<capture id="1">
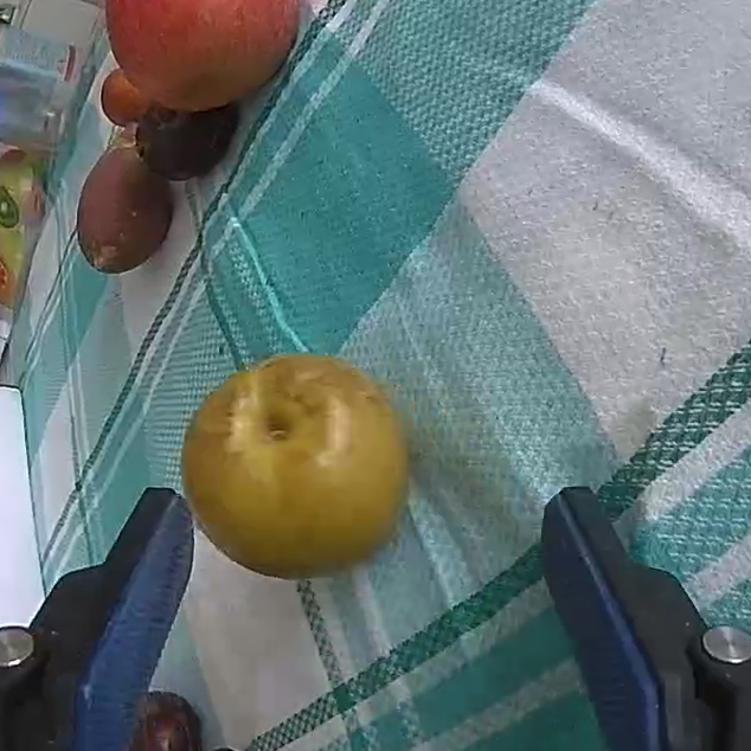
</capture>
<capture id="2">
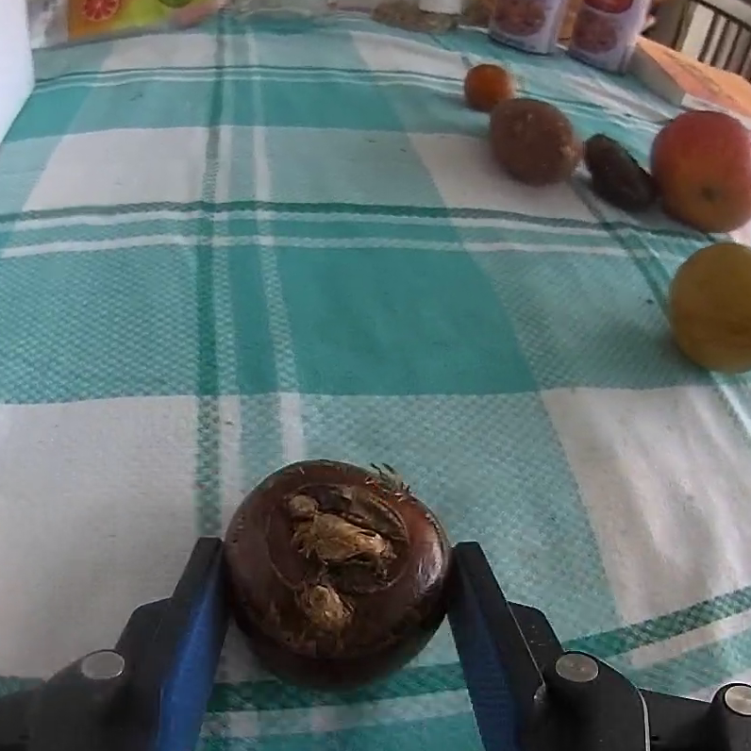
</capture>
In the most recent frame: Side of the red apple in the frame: right.
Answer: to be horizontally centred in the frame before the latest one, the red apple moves right.
